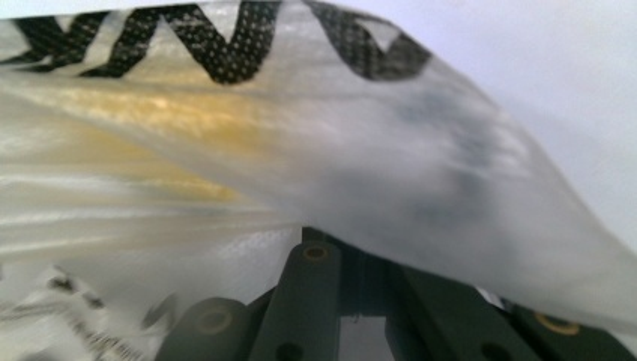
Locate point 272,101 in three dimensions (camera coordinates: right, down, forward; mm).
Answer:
(-17, -30, 123)

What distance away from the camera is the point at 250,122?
0.12m

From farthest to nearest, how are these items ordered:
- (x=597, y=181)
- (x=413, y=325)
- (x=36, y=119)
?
(x=36, y=119) → (x=597, y=181) → (x=413, y=325)

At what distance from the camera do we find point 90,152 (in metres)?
0.12

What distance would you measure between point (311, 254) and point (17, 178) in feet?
0.39

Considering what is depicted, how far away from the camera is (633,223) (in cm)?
9.4

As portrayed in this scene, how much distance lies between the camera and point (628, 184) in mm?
98

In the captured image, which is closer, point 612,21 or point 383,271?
point 383,271

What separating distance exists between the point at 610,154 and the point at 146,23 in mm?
168

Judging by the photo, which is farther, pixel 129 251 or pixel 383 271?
pixel 129 251

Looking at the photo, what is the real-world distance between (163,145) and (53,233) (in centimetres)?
4.9

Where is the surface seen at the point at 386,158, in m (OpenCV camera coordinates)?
(0.025, -0.008, 0.119)

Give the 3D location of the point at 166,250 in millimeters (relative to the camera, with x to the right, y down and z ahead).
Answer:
(-53, 25, 114)

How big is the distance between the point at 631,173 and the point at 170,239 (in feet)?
0.49

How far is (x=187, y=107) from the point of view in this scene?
0.12m

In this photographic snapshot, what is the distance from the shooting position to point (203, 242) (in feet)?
0.37

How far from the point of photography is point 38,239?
0.11m

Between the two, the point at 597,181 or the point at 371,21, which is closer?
the point at 597,181

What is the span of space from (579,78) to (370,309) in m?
0.11

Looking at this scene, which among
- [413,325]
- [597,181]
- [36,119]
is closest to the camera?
[413,325]

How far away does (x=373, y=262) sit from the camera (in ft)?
0.26

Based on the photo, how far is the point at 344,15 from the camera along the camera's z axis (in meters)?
0.12

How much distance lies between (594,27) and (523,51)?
0.03 meters
